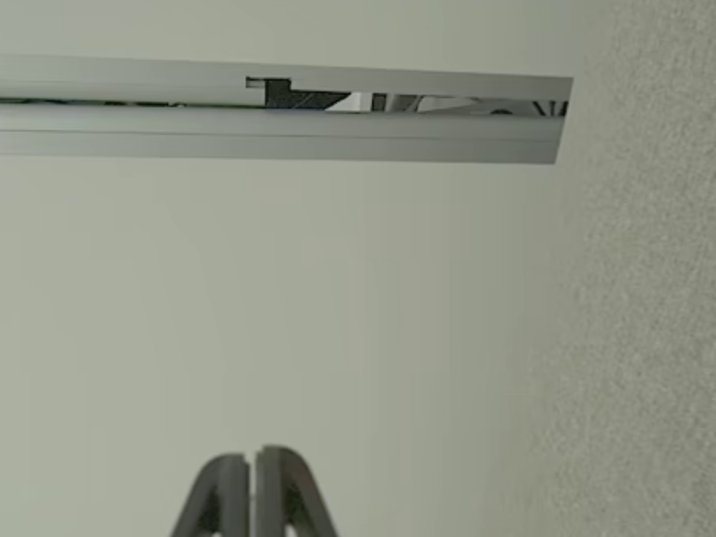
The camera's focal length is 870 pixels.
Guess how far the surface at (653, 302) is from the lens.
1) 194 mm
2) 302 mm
2)

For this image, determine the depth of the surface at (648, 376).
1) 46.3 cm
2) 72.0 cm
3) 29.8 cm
3)

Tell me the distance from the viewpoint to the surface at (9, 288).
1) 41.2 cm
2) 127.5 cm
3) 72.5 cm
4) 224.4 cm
3)

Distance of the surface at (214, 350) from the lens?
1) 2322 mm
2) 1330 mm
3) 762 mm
3)

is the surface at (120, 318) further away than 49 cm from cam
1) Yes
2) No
1)

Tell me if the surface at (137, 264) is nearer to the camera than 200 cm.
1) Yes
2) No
1)

